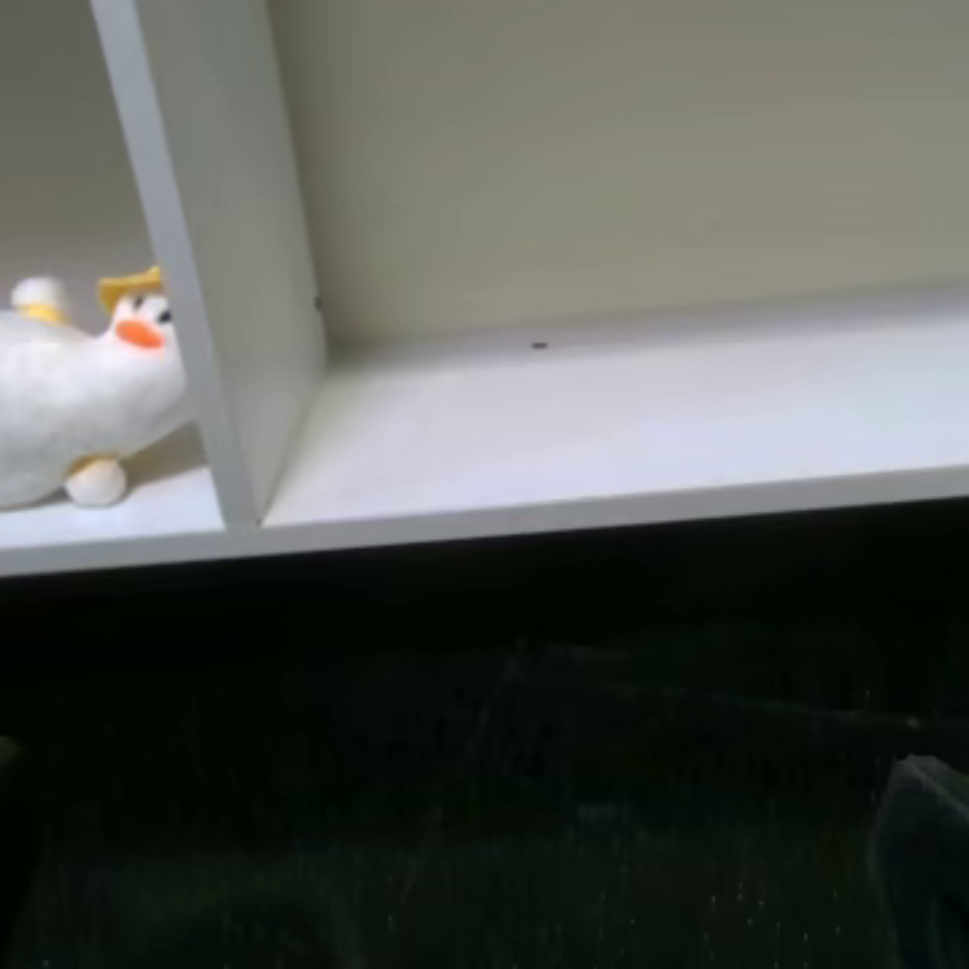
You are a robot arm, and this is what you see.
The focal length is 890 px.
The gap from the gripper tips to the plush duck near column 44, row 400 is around 27.3 centimeters.
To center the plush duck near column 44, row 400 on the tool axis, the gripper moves 15.3 centimeters left and 4.8 centimeters down.
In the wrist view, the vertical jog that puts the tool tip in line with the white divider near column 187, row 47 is 6.6 centimeters up.
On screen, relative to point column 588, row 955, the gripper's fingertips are higher.
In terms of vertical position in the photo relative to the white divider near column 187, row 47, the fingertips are further down.
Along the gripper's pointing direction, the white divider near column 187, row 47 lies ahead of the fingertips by 23.8 centimeters.
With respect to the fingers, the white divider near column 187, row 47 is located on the left.
